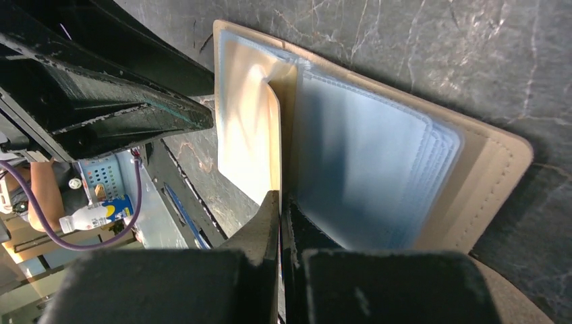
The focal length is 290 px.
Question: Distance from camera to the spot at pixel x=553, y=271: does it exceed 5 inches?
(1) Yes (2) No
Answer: (2) No

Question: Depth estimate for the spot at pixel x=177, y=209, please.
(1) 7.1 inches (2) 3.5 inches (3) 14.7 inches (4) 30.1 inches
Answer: (3) 14.7 inches

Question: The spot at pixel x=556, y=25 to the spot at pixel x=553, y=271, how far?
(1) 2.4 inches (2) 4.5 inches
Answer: (1) 2.4 inches

